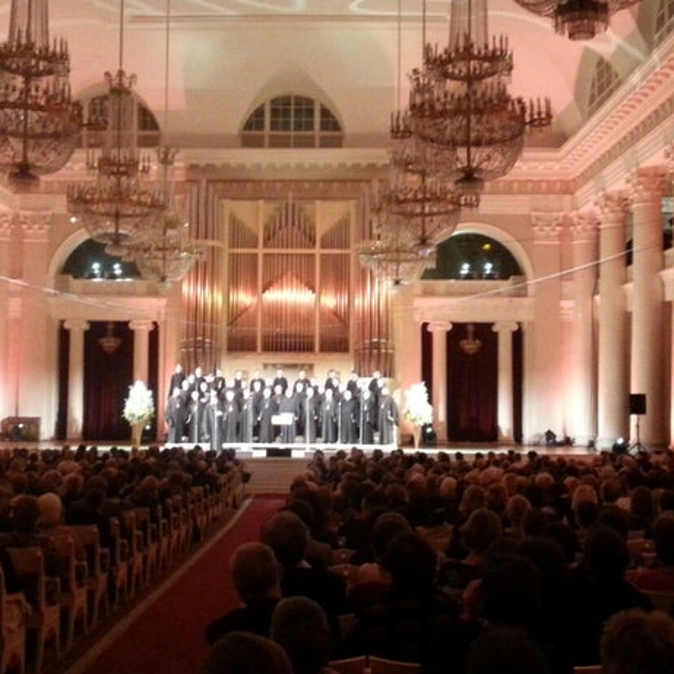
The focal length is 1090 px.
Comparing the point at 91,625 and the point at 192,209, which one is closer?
the point at 91,625

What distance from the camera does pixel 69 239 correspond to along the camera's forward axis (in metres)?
28.5

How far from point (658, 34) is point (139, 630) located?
17068mm

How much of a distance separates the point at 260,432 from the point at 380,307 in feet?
17.2

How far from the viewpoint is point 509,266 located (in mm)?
29395

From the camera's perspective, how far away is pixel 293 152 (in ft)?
91.3

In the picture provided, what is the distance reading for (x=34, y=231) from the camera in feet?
93.0

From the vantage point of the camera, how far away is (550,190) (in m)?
28.3

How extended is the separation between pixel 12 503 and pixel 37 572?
0.58m

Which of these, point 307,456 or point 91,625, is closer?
point 91,625

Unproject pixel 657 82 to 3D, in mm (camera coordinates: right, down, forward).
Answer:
(5893, -4683, 20109)

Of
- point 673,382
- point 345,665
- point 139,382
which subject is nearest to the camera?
point 345,665

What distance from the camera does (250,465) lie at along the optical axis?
68.2 feet

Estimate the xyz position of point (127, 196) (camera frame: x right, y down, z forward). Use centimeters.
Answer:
(-307, -206, 1593)

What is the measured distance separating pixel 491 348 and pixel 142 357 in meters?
9.27

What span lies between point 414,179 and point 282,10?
8815 millimetres

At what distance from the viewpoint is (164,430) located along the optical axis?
1097 inches

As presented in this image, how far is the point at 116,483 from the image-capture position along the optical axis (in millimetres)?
10712

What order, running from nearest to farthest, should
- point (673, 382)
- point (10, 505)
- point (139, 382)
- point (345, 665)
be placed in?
point (345, 665) < point (10, 505) < point (673, 382) < point (139, 382)

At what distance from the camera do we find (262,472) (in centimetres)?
2047

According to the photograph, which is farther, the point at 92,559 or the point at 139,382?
the point at 139,382

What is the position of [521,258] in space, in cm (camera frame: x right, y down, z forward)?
(482, -207, 2860)

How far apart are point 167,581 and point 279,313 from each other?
18521 millimetres
